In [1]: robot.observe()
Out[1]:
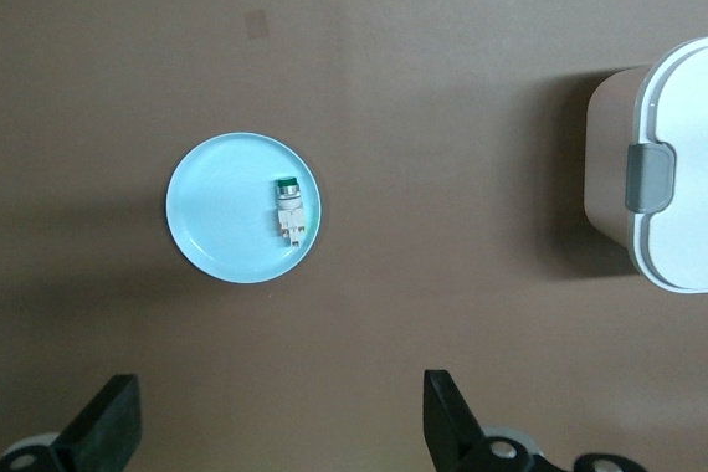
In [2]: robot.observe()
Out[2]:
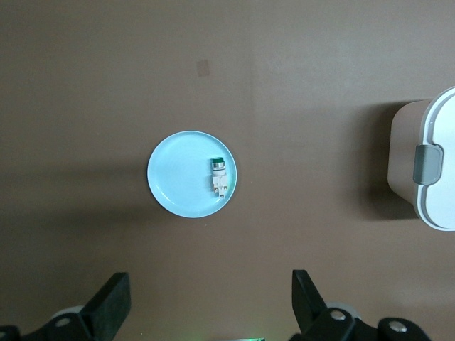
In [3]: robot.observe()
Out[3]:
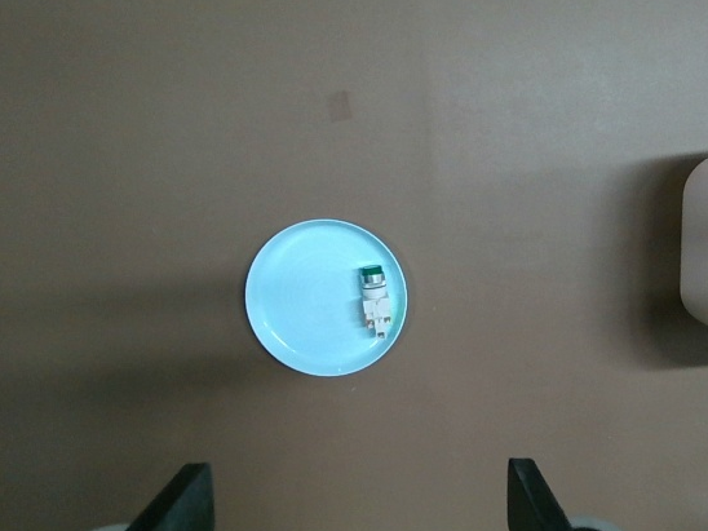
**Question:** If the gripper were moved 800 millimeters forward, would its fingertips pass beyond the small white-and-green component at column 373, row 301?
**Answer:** yes

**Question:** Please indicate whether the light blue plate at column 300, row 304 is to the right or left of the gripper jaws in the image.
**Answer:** left

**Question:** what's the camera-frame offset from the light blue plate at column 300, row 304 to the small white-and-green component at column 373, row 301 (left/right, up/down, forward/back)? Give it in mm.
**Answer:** right 88 millimeters / up 4 millimeters / back 31 millimeters

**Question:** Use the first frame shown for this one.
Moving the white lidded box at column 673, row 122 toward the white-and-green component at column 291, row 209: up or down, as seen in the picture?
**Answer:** down

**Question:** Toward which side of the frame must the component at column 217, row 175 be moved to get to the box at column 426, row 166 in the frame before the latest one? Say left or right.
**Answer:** right

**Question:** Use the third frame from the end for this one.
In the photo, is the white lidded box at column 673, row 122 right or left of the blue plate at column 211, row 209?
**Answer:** right

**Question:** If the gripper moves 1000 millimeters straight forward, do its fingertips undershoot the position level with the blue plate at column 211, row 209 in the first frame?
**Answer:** no

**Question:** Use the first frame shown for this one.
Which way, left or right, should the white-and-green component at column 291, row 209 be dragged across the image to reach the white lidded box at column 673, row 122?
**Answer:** right

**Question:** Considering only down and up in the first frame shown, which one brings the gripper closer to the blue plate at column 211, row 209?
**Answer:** up

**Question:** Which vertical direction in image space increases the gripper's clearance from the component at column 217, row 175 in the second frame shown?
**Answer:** down

